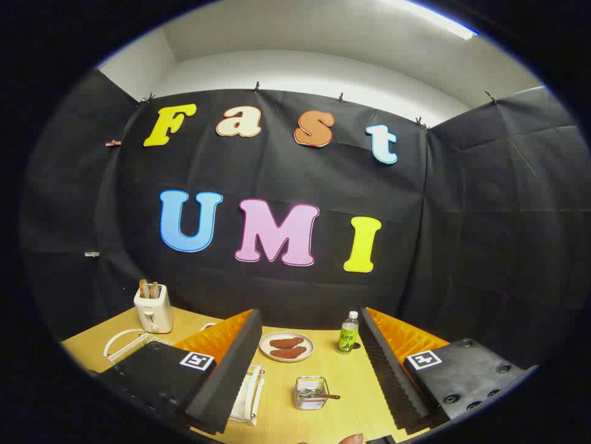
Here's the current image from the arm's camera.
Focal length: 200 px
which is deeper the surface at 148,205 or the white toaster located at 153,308 The surface at 148,205.
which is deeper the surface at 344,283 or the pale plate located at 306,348 The surface at 344,283.
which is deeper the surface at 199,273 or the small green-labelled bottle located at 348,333 The surface at 199,273.
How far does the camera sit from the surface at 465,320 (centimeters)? ~52.7 cm.
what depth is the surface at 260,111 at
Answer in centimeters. ~88.6 cm.
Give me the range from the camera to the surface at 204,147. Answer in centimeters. ~85.7 cm.
